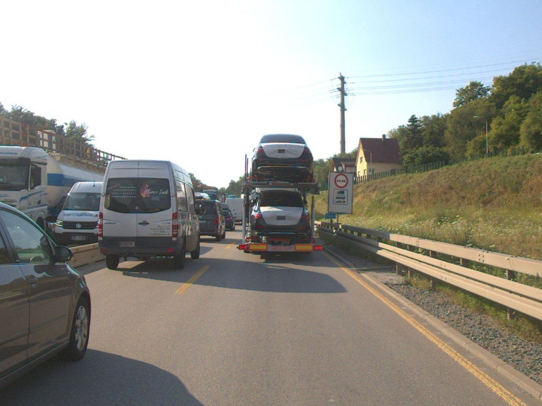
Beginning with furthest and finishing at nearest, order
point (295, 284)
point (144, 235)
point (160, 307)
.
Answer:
1. point (144, 235)
2. point (295, 284)
3. point (160, 307)

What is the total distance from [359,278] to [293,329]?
6395mm

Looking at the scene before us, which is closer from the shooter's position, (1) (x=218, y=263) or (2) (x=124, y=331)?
(2) (x=124, y=331)

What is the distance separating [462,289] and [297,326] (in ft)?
10.1

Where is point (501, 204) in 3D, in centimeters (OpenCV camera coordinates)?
(1649, 8, 4609)

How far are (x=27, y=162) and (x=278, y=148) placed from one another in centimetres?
1078

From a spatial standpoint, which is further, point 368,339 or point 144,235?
point 144,235

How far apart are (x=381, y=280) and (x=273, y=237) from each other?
754 cm

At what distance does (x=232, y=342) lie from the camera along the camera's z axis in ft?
24.4

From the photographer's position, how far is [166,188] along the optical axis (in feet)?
49.7

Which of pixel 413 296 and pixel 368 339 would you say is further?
pixel 413 296

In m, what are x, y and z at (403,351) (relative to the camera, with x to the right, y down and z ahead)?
(1.45, 1.55, 7.08)

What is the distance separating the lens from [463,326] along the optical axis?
837 cm

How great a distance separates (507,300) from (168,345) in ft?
13.2

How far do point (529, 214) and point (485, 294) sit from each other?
3129 cm

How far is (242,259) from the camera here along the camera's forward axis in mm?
19316

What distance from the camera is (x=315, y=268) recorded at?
1697cm

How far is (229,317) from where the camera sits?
9.30 meters

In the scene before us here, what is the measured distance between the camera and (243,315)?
369 inches

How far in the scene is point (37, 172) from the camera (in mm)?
24613

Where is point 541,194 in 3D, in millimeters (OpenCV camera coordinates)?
(17589, -519, 41855)

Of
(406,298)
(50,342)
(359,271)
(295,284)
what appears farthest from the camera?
(359,271)

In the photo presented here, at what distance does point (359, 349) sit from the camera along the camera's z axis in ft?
23.5
